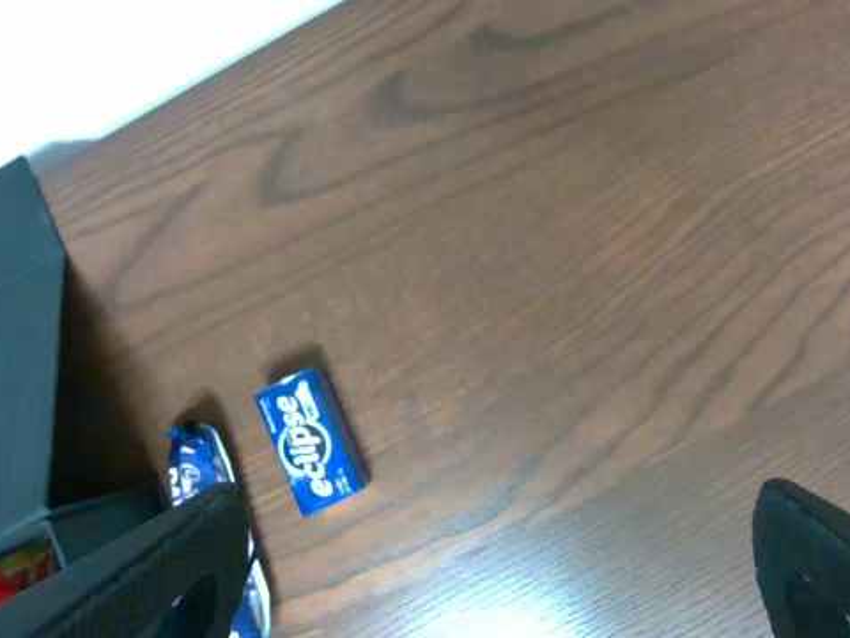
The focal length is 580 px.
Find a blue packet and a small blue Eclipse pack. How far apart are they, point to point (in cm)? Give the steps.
Blue packet: at (200, 468), depth ≈ 33.5 cm
Small blue Eclipse pack: at (298, 406), depth ≈ 33.2 cm
Difference across the image ≈ 6.9 cm
Depth difference = 33.5 - 33.2 = 0.3 cm
Straight-line distance = √(difference across the image² + depth difference²) = √(6.9² + 0.3²) = 6.9 cm
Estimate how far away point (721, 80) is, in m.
0.35
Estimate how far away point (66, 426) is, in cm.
37.0
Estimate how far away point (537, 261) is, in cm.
34.9
